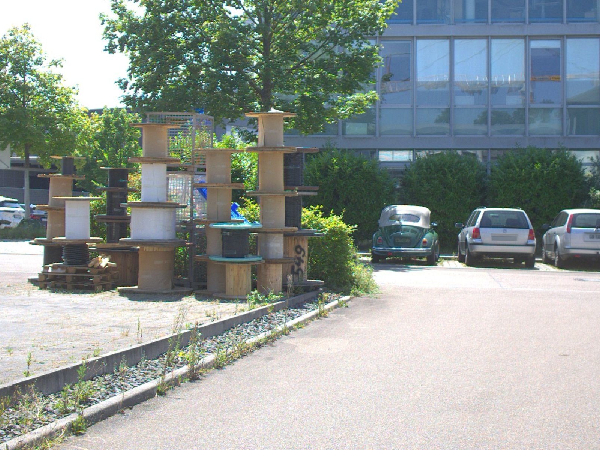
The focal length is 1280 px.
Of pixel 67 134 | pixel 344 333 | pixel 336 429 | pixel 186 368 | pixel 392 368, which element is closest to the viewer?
pixel 336 429

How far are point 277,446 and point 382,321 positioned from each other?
30.5ft

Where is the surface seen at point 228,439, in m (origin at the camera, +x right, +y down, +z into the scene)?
(-0.49, 1.45, 8.74)

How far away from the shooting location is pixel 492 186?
38521mm

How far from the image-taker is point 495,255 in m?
31.9

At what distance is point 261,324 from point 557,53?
29.1 metres

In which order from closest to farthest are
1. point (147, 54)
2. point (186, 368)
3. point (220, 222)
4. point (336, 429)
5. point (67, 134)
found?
point (336, 429)
point (186, 368)
point (220, 222)
point (147, 54)
point (67, 134)

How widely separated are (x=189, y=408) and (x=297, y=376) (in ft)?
6.87

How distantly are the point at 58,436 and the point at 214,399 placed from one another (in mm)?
2541

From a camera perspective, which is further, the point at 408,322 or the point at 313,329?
the point at 408,322

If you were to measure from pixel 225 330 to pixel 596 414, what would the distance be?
17.8ft

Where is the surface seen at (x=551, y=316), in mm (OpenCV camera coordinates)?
(3589, 1298, 18429)

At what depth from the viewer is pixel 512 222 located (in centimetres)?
3154

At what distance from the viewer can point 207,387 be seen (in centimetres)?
1123

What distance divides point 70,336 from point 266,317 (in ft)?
11.3

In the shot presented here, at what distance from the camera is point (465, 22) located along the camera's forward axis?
41688 millimetres

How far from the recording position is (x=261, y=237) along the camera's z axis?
20.5m

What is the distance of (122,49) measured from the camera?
3350 cm

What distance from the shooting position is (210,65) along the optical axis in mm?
33819

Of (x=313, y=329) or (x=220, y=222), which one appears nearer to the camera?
(x=313, y=329)

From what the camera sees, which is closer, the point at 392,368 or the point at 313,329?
the point at 392,368

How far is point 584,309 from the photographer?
19663mm

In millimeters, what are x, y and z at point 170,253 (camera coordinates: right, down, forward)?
(-2023, 435, 19946)
